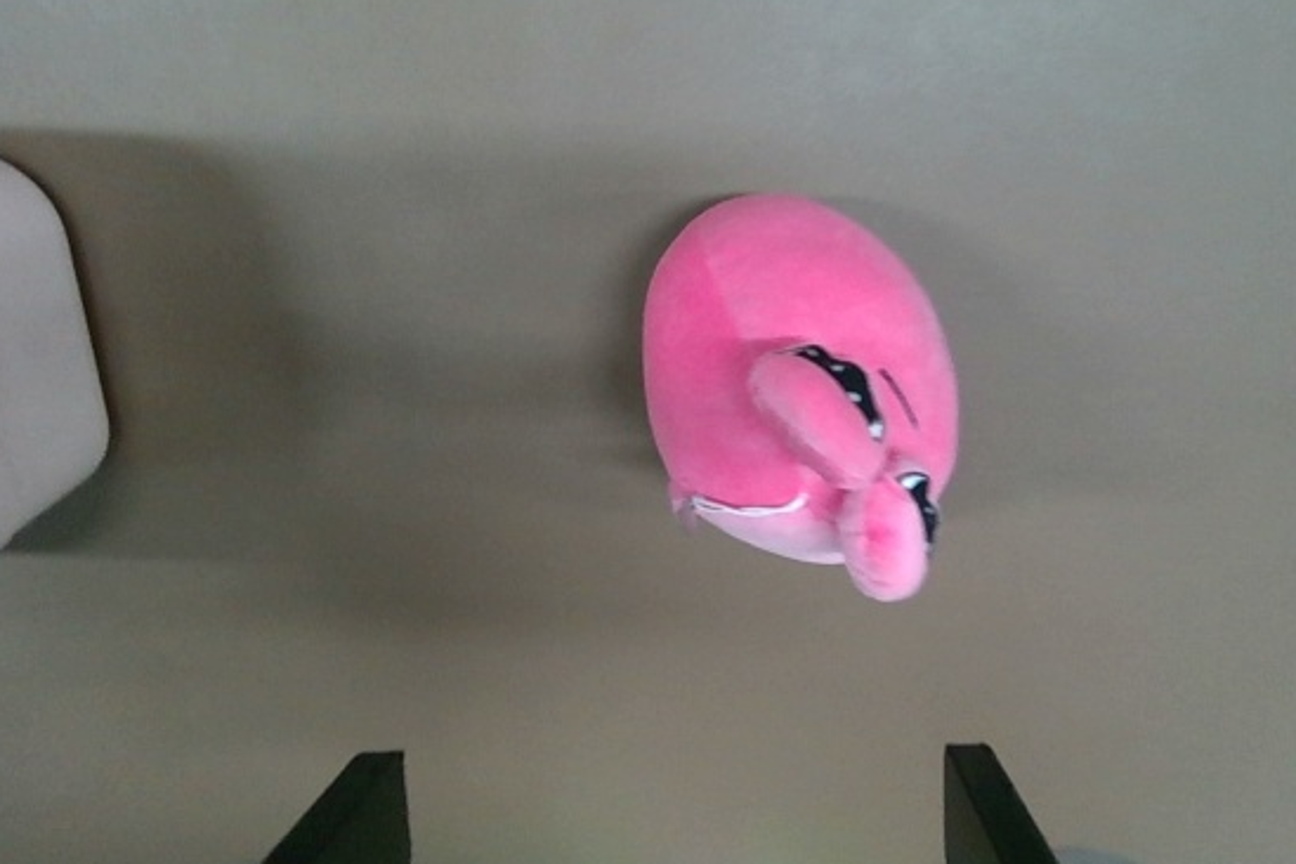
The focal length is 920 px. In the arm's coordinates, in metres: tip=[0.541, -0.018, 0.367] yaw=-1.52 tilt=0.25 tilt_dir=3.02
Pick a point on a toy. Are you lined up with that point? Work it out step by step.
Toy: pixel (789, 397)
Where the gripper would land: (730, 374)
Offset right in the picture ≈ 0.024 m
Offset up in the picture ≈ 0.007 m, ignoring height (the point only appears below the landing spot because of the viewpoint)
Picture right, in the arm's axes = (cos(yaw), sin(yaw)) = (cos(-1.52), sin(-1.52)) = (0.051, -0.999)
Picture up, in the arm's axes = (-sin(yaw), cos(yaw)) = (0.999, 0.051)
Move = offset right × picture right + offset up × picture up = 0.024 × (0.051, -0.999) + 0.007 × (0.999, 0.051) = (0.008, -0.024) m
Target = tip + move = (0.541, -0.018) + (0.008, -0.024) = (0.549, -0.042) m
Length of the move = √(0.008² + (-0.024)²) = 0.025 m
Lined up (within 0.02 m)? 0.025 ≥ 0.02, so no
